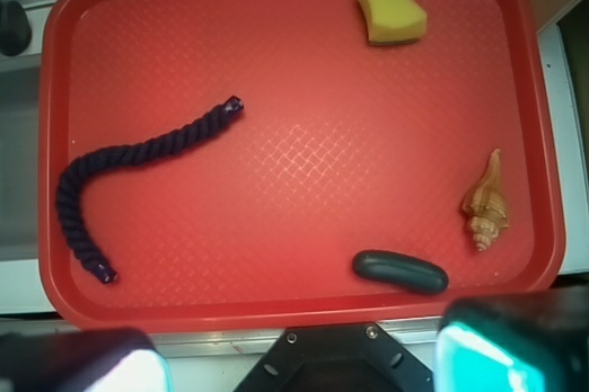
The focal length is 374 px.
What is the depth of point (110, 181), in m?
0.284
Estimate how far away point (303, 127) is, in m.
0.291
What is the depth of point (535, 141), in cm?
28.8
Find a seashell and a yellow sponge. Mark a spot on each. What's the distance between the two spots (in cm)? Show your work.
Seashell: pixel (484, 203), depth: about 27.7 cm
Yellow sponge: pixel (390, 8), depth: about 28.4 cm
Gap across the image: about 16.8 cm
Depth gap = 28.4 - 27.7 = 0.7 cm
Distance = sqrt(gap across the image^2 + depth gap^2) = sqrt(16.8^2 + 0.7^2) = 16.8 cm
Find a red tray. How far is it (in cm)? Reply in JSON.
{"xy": [302, 301], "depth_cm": 27.7}
